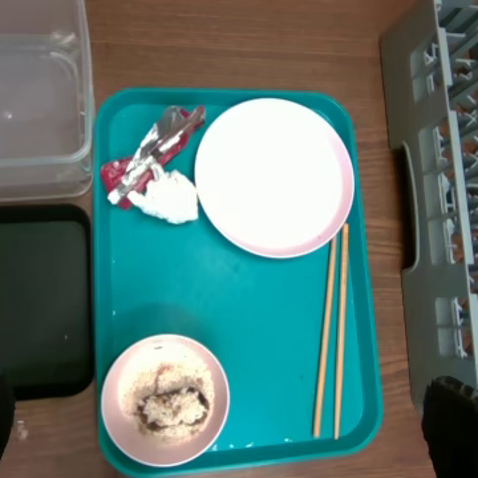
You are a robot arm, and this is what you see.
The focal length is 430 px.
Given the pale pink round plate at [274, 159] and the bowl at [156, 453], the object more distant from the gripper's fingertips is the pale pink round plate.
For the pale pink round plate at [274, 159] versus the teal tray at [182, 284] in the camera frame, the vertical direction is up.
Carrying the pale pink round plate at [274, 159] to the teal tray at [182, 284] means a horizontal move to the left in the frame.
